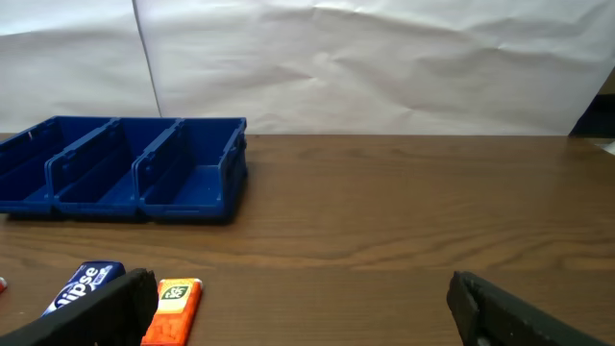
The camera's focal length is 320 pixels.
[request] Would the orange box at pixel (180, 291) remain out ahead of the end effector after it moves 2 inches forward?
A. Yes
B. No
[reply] A.
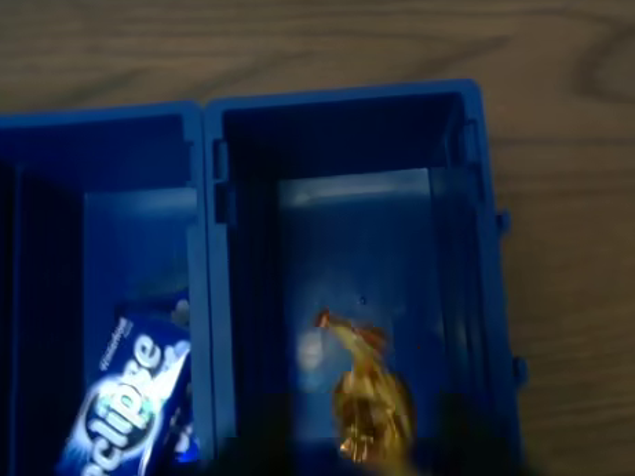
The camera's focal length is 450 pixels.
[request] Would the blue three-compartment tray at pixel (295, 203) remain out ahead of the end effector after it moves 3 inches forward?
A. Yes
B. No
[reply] A.
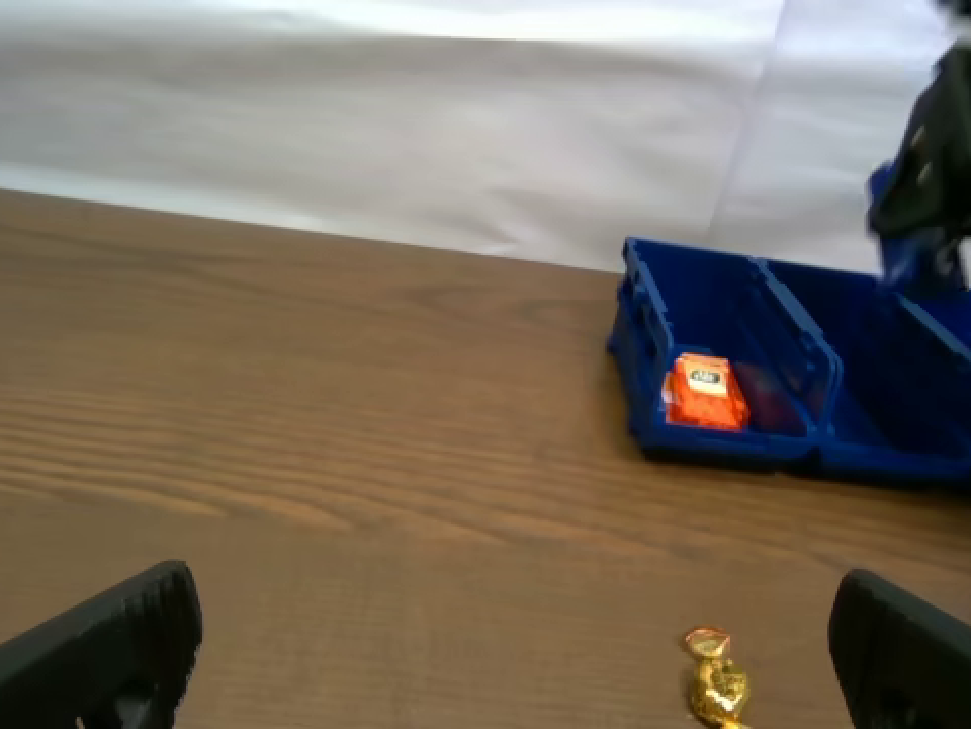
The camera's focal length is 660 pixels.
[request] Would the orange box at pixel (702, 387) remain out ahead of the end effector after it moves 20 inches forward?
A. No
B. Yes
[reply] A.
